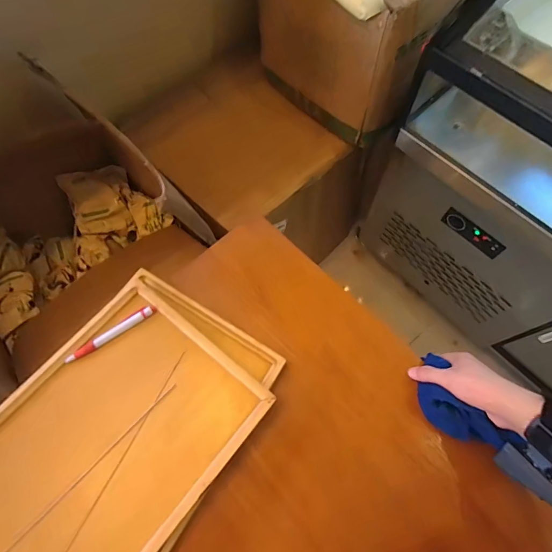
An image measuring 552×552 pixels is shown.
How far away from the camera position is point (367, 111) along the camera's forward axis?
802mm

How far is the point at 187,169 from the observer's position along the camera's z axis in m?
0.914

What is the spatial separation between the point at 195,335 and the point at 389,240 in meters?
0.869

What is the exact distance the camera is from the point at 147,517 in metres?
0.447

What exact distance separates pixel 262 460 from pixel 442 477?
232 mm

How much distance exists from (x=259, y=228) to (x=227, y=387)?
260 mm

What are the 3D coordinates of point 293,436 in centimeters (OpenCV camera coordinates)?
(2.4, 21.3, 48.9)

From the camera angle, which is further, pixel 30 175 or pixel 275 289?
pixel 30 175

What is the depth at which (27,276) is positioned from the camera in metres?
0.874

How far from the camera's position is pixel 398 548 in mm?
444

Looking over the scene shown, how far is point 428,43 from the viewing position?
0.628 metres

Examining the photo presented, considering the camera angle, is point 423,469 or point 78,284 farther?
point 78,284

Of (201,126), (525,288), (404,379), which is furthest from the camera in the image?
(201,126)

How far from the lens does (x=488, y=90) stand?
598mm

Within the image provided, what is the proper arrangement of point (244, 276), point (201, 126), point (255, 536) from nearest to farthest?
1. point (255, 536)
2. point (244, 276)
3. point (201, 126)

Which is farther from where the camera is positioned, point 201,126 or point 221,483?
point 201,126

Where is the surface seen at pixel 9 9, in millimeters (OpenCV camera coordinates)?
(-643, -643, 889)

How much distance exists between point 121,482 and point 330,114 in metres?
0.828

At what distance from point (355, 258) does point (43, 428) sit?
1.169 m

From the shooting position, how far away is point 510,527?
449 millimetres

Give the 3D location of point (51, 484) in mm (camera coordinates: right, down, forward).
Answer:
(-285, 264, 467)

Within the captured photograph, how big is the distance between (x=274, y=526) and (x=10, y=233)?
895 millimetres

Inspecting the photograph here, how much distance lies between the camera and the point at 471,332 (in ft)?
3.868
